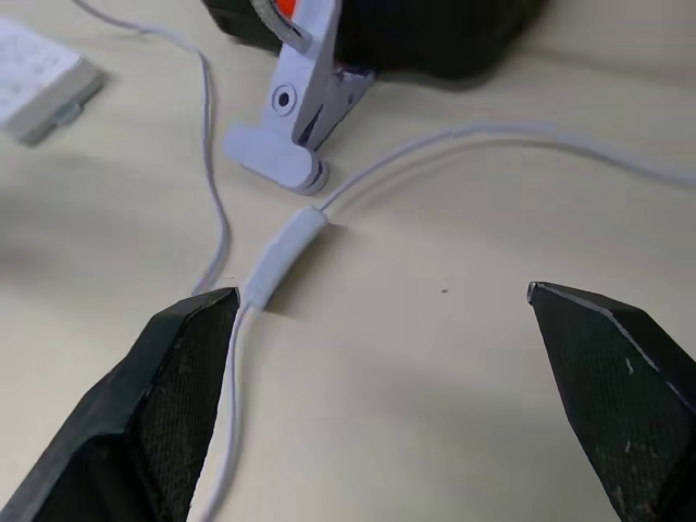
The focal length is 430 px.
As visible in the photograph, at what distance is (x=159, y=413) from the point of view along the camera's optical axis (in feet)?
0.202

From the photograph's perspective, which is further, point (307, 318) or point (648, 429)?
point (307, 318)

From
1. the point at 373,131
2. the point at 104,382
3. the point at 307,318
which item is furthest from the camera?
the point at 373,131

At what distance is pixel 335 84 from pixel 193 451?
22.8 centimetres

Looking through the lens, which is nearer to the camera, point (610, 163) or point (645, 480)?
point (645, 480)

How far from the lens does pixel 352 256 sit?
222mm

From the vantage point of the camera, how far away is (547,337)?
0.094 metres

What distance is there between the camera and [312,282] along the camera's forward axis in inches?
8.65

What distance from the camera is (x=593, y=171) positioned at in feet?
0.703

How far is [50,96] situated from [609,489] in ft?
1.339

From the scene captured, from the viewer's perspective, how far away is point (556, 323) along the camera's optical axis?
0.090 meters

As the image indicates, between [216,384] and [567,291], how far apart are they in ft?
0.244

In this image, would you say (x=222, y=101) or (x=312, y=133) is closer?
(x=312, y=133)

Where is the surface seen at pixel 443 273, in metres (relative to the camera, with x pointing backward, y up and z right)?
(-0.205, -0.006, 0.048)

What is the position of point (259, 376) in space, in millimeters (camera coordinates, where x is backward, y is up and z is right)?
(-202, -55, -39)

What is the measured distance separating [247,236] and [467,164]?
5.09 inches

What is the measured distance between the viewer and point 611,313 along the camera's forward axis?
7.3 cm

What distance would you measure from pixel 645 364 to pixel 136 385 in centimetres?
7.5

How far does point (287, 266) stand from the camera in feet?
0.681

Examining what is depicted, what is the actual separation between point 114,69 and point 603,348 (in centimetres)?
42.1

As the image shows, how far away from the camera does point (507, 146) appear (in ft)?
0.766

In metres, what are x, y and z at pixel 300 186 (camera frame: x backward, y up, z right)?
(-0.241, 0.042, -0.024)

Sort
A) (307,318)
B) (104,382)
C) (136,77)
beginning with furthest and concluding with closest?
(136,77) → (307,318) → (104,382)
